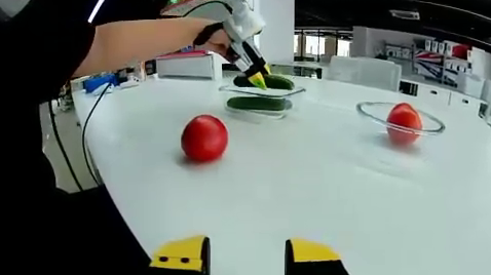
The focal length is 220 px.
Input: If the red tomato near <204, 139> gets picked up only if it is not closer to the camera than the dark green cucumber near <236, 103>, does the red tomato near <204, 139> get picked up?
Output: no
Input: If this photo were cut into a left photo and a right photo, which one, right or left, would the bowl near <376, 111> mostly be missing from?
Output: left
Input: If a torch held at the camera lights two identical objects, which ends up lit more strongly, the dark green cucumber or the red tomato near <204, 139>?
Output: the red tomato
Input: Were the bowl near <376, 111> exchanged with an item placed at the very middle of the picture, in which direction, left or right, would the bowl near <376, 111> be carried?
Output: left
